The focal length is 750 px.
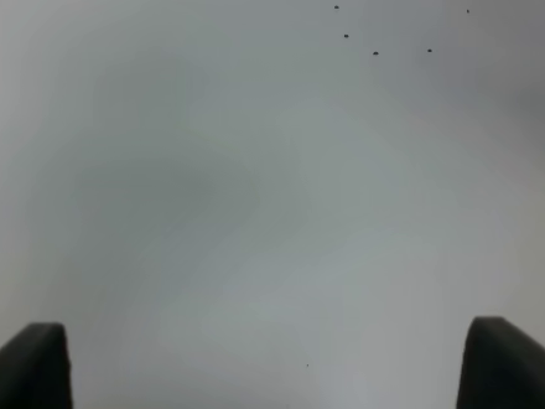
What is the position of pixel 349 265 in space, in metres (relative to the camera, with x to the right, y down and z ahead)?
(0.041, 0.032, 0.400)

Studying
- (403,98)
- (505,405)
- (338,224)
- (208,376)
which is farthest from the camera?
(403,98)

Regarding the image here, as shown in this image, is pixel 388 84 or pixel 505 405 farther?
pixel 388 84

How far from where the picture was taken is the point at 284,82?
0.464 metres

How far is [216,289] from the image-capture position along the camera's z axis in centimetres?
39.3

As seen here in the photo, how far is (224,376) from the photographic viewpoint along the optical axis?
370mm

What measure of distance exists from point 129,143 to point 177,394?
0.154 metres

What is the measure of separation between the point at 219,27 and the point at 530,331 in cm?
26.3

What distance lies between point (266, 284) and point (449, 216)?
0.352ft

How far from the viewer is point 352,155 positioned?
435mm

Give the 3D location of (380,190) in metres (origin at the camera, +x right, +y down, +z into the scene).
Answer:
(0.061, -0.008, 0.423)

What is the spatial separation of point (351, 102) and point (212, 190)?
103 mm

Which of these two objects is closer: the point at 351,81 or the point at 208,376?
the point at 208,376

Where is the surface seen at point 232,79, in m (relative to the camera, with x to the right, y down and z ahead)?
(-0.025, -0.077, 0.464)

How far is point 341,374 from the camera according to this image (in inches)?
14.59

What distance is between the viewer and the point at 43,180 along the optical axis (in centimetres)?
42.8

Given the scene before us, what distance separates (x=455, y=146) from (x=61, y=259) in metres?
0.231

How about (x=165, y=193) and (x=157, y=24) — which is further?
(x=157, y=24)

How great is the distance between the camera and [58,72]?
1.537 feet

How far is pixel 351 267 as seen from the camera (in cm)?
40.0

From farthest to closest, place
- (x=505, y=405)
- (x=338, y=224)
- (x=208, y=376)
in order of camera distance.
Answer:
(x=338, y=224)
(x=208, y=376)
(x=505, y=405)

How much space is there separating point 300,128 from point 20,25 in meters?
0.201

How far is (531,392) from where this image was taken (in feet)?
0.324
